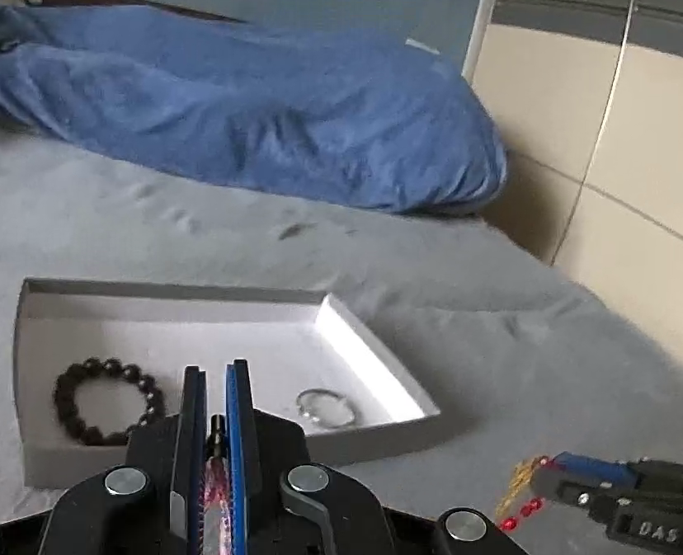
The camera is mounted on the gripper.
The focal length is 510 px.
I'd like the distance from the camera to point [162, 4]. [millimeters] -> Depth: 1475 millimeters.
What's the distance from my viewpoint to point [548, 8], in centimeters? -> It's about 169.1 centimeters away.
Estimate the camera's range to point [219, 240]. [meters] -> Maybe 0.633 meters.
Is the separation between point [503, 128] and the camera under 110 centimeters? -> no
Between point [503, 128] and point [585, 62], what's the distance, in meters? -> Roughly 0.462 meters.
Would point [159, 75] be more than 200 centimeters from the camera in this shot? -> no
